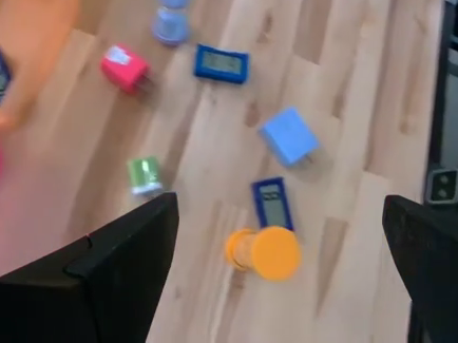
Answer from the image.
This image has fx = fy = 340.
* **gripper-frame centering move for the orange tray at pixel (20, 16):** 25.6 cm left and 7.3 cm up
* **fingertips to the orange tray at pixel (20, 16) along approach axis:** 29.3 cm
